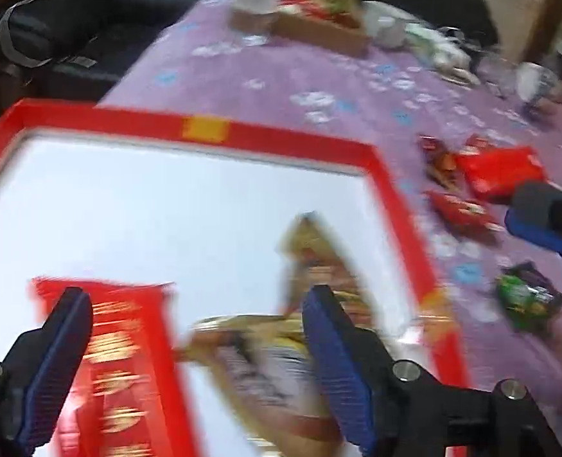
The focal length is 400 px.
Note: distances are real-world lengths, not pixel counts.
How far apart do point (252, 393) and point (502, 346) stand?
0.617 feet

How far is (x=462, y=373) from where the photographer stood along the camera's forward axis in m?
0.172

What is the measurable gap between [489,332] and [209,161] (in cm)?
22.6

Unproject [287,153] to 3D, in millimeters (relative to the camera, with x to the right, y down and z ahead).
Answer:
(5, -52, 275)

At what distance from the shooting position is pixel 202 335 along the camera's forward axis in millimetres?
157

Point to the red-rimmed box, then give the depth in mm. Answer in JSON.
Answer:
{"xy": [114, 118], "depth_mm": 240}

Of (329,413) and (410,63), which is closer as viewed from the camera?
(329,413)

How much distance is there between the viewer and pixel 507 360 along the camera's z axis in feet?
0.740

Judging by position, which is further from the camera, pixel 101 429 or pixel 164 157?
pixel 164 157

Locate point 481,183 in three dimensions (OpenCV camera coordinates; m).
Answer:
(0.200, -0.038, 0.353)

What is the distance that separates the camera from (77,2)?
1.087 meters

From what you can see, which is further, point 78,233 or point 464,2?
point 464,2

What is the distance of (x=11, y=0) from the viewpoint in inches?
36.88

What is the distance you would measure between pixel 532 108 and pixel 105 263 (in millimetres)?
776

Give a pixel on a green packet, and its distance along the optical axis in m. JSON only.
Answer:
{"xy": [528, 298], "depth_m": 0.254}

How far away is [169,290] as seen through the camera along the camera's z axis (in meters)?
0.187

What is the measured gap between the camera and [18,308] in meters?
0.152

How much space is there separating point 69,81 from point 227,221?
3.479 ft

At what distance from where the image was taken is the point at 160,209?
221mm

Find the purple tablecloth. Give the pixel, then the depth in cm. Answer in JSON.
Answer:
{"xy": [281, 76], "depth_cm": 40.8}

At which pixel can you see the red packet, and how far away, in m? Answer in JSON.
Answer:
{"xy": [133, 411], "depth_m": 0.125}
